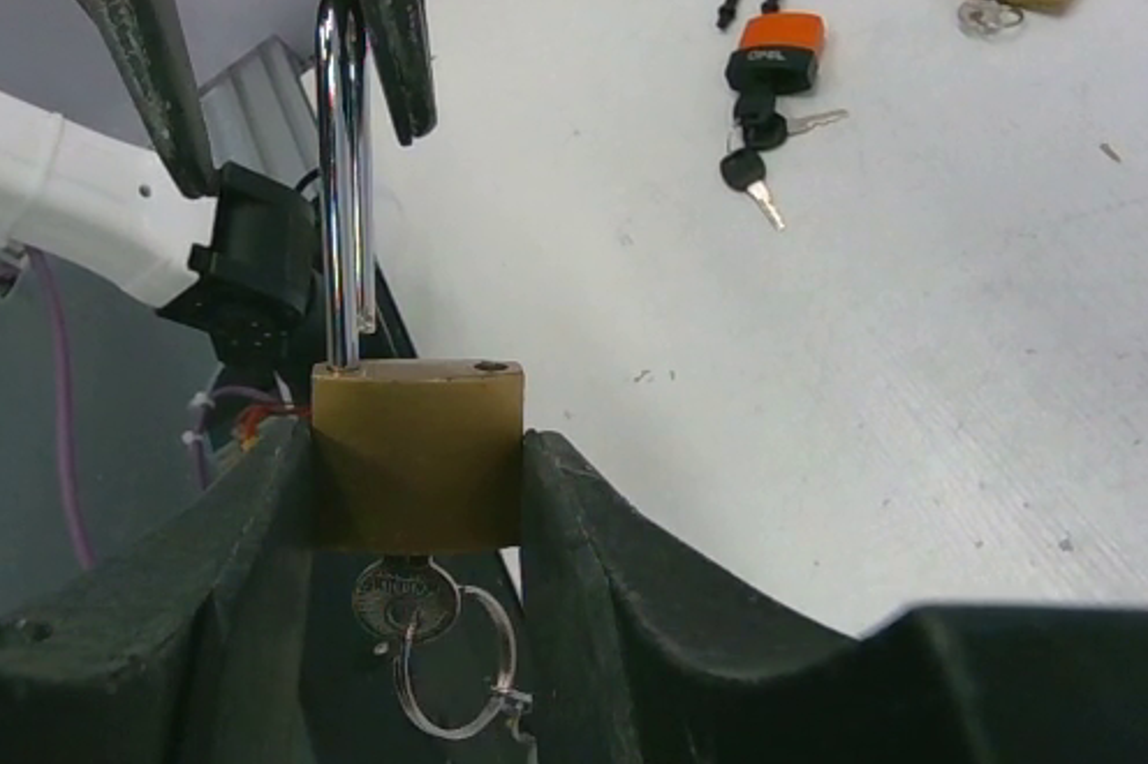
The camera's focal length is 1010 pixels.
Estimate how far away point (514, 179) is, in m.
0.618
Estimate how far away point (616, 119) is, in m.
0.600
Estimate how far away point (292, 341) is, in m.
0.550
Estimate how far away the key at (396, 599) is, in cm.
15.8
